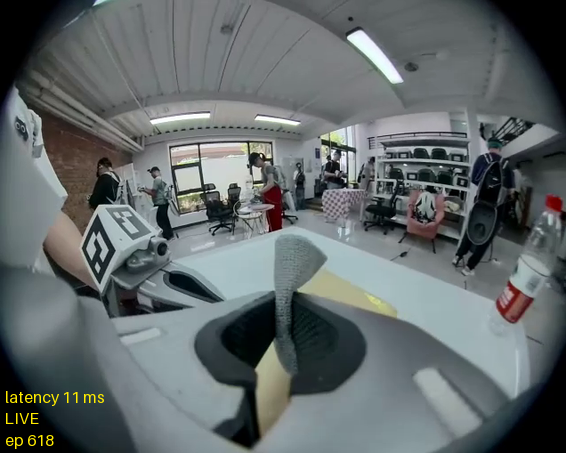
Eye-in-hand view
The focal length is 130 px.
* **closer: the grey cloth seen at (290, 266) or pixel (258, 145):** the grey cloth seen at (290, 266)
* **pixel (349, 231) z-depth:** 2.60 m
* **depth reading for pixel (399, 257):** 1.52 m
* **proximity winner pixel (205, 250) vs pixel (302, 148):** pixel (205, 250)
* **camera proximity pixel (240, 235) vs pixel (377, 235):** pixel (377, 235)
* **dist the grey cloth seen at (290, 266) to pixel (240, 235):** 2.83 m
